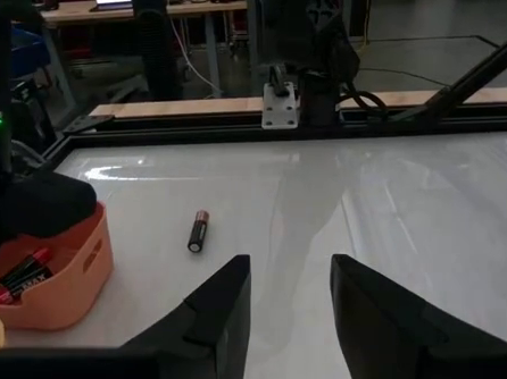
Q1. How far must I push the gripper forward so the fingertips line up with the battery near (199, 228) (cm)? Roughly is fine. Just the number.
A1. 23

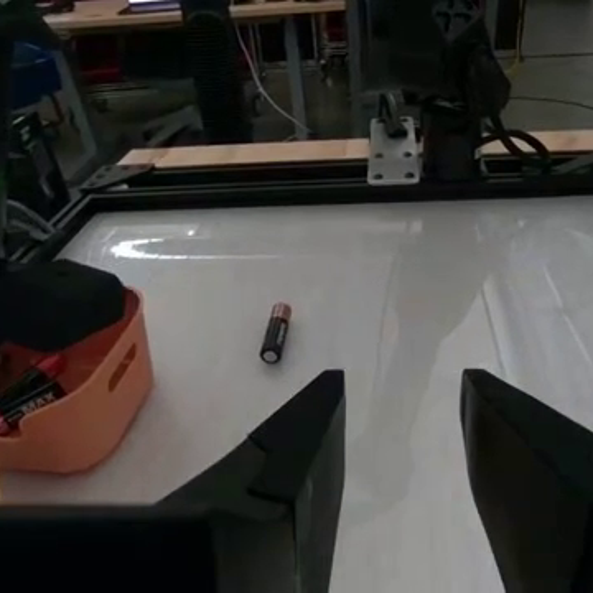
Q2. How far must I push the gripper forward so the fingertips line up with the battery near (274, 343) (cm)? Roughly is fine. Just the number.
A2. 21

